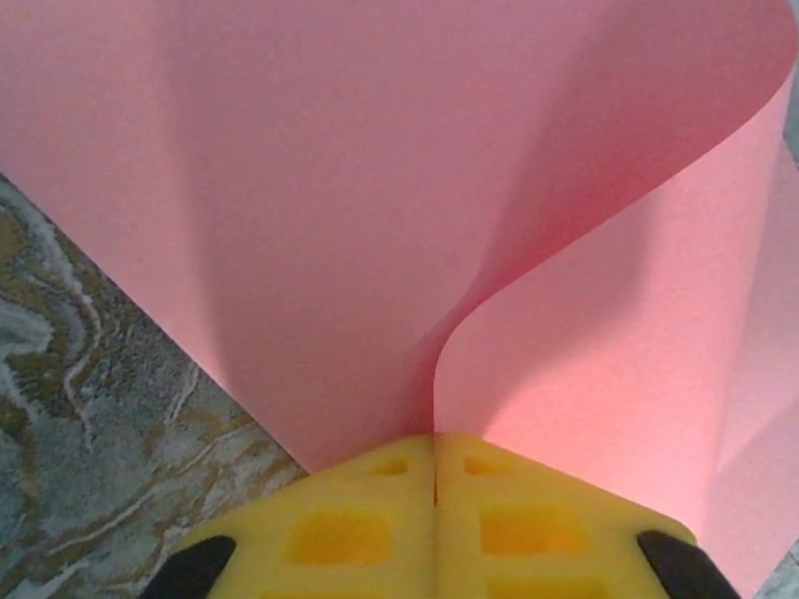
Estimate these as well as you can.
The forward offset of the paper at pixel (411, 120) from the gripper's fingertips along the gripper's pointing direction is 1.4 cm.
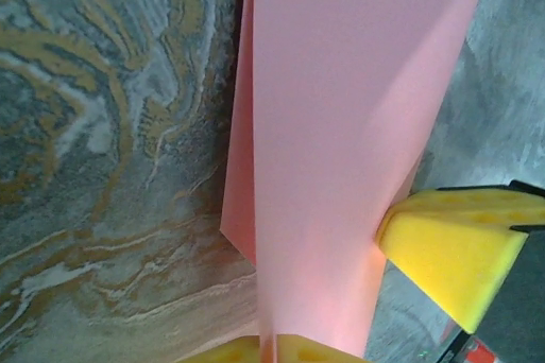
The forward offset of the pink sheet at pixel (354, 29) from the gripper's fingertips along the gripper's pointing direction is 2.8 cm.
